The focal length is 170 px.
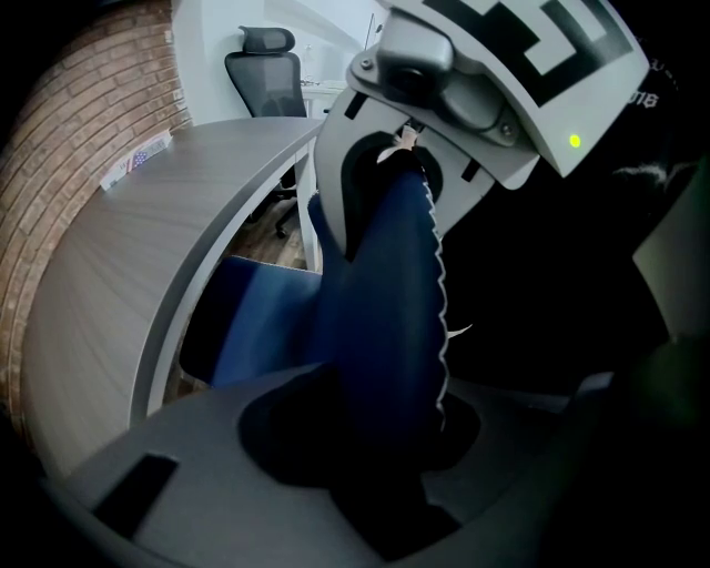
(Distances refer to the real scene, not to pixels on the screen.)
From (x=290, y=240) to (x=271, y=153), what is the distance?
0.85 meters

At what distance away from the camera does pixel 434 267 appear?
0.08 m

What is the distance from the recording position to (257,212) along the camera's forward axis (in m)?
1.02

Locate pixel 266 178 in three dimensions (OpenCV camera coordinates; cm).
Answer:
(-14.1, -16.7, 22.0)

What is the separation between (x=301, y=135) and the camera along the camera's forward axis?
27.2 centimetres

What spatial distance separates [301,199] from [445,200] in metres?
0.54

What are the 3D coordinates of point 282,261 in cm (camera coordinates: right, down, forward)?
(-44.3, -13.3, 95.0)

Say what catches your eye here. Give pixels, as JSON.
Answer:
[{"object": "blue backrest", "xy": [257, 320]}]

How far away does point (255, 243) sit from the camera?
972 millimetres

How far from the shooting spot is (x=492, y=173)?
61 millimetres

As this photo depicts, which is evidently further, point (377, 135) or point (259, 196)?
point (259, 196)

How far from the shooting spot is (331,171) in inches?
3.25

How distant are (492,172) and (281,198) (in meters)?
1.35

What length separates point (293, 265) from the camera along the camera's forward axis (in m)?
0.95

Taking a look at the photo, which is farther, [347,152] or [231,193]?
[231,193]

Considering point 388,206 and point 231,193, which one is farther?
point 231,193

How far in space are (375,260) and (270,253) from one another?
102.8cm

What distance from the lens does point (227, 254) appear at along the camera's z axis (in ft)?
2.98
